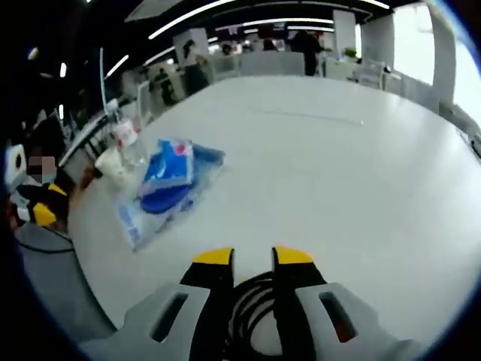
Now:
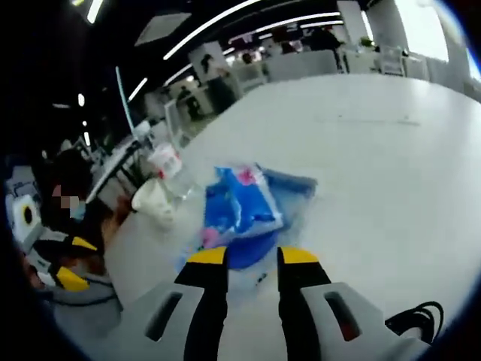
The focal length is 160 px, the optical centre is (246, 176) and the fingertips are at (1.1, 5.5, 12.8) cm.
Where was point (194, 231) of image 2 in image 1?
[136, 189]
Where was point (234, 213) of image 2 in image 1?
[158, 171]
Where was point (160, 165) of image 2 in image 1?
[120, 135]
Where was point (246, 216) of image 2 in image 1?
[168, 173]
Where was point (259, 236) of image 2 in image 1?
[171, 188]
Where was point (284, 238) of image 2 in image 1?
[191, 194]
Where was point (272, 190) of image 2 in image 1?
[195, 160]
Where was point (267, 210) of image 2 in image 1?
[184, 172]
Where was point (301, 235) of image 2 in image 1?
[204, 193]
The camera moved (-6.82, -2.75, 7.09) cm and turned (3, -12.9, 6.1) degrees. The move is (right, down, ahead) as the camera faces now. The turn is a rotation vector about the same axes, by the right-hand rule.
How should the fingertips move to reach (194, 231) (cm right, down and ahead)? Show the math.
Match in image 1: (136, 189)
Lens distortion: large, but it mostly cancels out here
Without the rotation = (136, 189) rotated by (-3, 12.9, -6.1) degrees = (184, 204)
Shift in y = 204 - 231 = -27 px
Pixels from centre = 204 - 176 = 28 px
Depth = (focal length * move down - pixels from centre * move ahead) / shift = (160 * (-2.75) - 28 * 7.09) / (-27) = (-440 - 198.52) / (-27) = -638.52 / (-27) = 23.6 cm
Right of the camera ~ -8.5 cm
Down from the camera ~ 8.8 cm
From the fingertips = (right, down, depth) - fingertips = (-8.5, 8.8, 23.6) - (1.1, 5.5, 12.8) = (-9.6, 3.3, 10.8) cm
If I closed now, would that point be between the fingertips? no
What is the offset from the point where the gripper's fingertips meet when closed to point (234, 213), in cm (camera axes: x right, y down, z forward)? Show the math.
Match in image 1: (158, 171)
Lens distortion: too large to triangulate
Depth by eye ~ 18.1 cm
Right of the camera ~ -1.5 cm
Down from the camera ~ 4.3 cm
From the fingertips = (right, down, depth) - fingertips = (-1.5, 4.3, 18.1) - (1.1, 5.5, 12.8) = (-2.6, -1.2, 5.3) cm
If I closed now, would that point be between the fingertips? no
